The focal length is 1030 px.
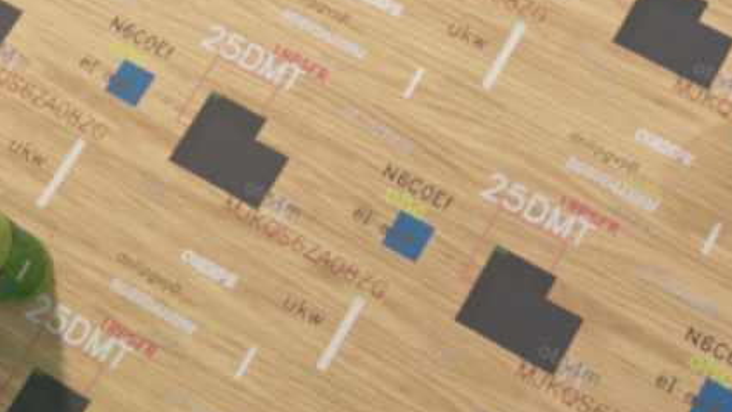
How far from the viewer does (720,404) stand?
2.322ft

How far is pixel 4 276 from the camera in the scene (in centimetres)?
66.9

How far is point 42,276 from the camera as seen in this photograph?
2.369ft

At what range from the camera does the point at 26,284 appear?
0.71 m
